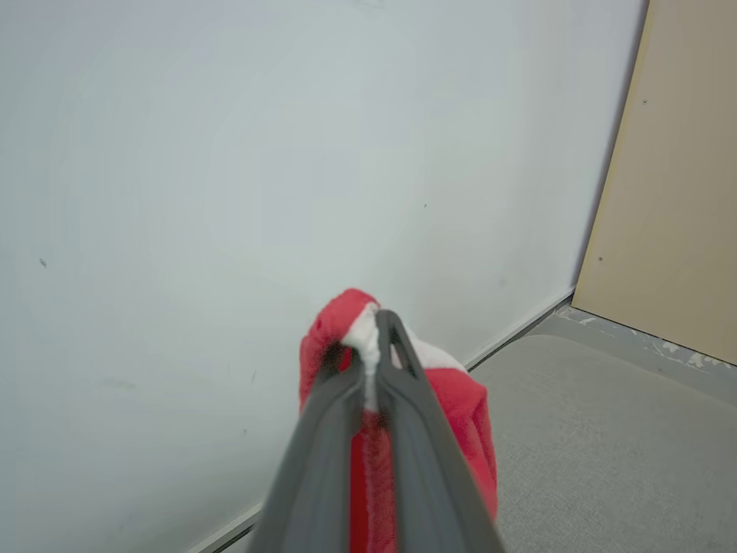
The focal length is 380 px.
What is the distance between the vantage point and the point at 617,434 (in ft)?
1.46

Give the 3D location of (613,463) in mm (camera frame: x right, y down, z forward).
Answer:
(261, 200, 406)

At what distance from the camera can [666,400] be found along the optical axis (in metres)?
0.51

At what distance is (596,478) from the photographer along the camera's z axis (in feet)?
1.27

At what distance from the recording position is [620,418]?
1.537 ft

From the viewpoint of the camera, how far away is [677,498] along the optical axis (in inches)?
14.54

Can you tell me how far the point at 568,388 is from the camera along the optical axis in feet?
1.70

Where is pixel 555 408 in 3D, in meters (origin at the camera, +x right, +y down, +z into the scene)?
(0.234, 0.166, 0.481)

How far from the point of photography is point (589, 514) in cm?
35.1

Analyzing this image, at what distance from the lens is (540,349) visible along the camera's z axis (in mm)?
605

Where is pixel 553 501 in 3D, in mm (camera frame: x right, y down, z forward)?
(176, 215, 363)

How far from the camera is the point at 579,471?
1.292ft
